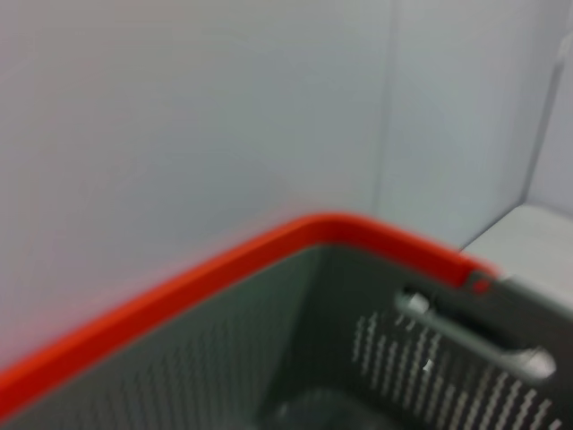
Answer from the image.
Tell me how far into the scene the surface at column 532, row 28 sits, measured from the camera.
approximately 60.8 centimeters
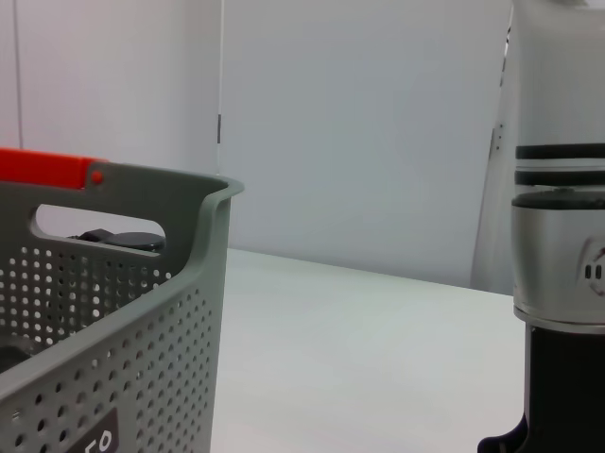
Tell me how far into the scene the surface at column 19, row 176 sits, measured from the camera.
approximately 43.4 centimeters
